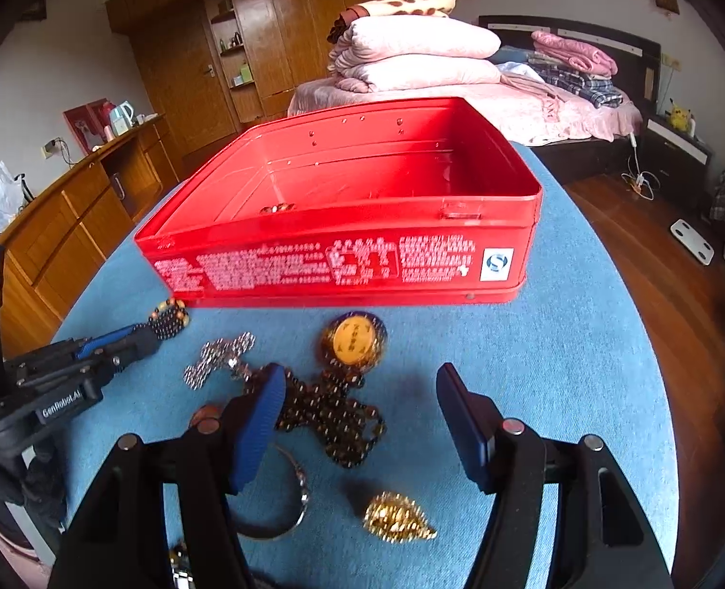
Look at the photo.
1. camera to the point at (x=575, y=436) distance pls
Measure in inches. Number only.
3.8
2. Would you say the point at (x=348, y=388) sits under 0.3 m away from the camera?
yes
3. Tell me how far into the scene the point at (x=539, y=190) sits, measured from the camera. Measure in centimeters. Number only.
11.1
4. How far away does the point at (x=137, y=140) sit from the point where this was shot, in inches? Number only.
48.9
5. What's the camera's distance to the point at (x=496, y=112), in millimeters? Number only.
810
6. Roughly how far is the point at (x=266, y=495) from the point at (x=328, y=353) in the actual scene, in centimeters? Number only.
7.8
